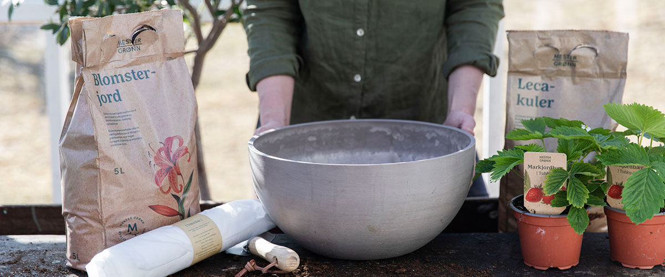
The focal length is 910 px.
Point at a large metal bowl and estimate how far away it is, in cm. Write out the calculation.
Location: (362, 183)
Opposite edges: (255, 185), (470, 181)
Size in the image = sqrt((470 - 255)**2 + (185 - 181)**2) = 215 px
Actual size ~ 28.5 cm
Depth = focal length * actual size / size in the image = 910 * 28.5 / 215 = 120.6 cm
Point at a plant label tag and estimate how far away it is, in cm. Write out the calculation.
Location: (537, 180)
Opposite edges: (538, 214), (542, 152)
Size in the image = sqrt((542 - 538)**2 + (214 - 152)**2) = 62 px
Actual size ~ 8.2 cm
Depth = focal length * actual size / size in the image = 910 * 8.2 / 62 = 120.4 cm
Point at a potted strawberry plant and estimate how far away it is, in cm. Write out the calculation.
Location: (557, 186)
Opposite edges: (545, 269), (561, 119)
Size in the image = sqrt((561 - 545)**2 + (269 - 119)**2) = 151 px
Actual size ~ 20.1 cm
Depth = focal length * actual size / size in the image = 910 * 20.1 / 151 = 121.1 cm
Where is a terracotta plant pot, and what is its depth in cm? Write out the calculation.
Location: (546, 239)
Opposite edges: (510, 206), (576, 264)
Size in the image = sqrt((576 - 510)**2 + (264 - 206)**2) = 88 px
Actual size ~ 11.8 cm
Depth = focal length * actual size / size in the image = 910 * 11.8 / 88 = 122.0 cm
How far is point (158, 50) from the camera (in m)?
1.255
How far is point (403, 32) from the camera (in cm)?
159.5
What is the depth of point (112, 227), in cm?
124.3
